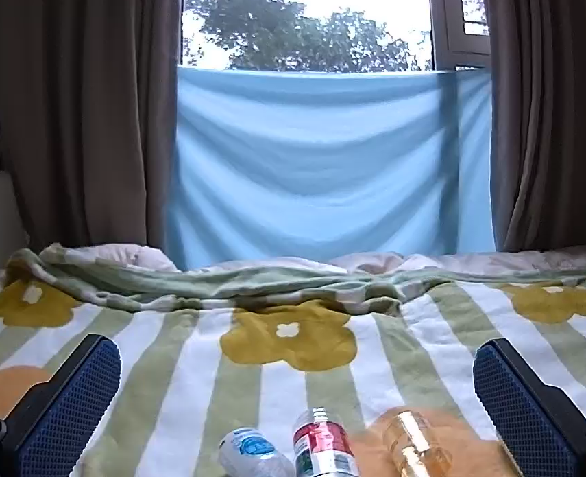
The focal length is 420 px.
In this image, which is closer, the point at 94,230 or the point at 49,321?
the point at 49,321

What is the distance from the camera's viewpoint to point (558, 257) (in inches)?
42.32

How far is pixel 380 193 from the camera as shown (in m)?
1.316

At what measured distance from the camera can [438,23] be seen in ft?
4.015

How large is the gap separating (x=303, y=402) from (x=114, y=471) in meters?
0.276

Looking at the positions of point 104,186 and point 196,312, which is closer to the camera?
point 196,312

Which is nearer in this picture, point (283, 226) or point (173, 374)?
point (173, 374)

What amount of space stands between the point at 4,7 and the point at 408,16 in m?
1.330

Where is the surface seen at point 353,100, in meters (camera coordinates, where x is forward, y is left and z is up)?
(1.261, -0.187, 0.428)

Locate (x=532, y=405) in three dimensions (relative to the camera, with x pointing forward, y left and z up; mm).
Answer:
(80, -54, -39)

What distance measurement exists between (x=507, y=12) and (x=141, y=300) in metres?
1.282

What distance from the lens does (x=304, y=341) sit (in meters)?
0.725

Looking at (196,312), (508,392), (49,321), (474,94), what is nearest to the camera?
(508,392)

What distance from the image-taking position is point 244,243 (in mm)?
1332

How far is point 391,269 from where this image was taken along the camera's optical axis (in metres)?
1.050

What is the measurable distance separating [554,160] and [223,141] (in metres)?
1.046

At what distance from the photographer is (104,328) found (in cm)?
72.0

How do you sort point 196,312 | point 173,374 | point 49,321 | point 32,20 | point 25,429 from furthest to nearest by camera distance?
point 32,20, point 196,312, point 49,321, point 173,374, point 25,429

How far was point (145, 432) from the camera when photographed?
487 millimetres

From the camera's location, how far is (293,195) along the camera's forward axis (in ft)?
4.287

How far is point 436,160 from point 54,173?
1.188 m

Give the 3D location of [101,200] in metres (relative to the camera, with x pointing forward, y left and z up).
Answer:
(1.071, 0.524, 0.101)

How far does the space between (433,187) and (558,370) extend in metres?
0.859
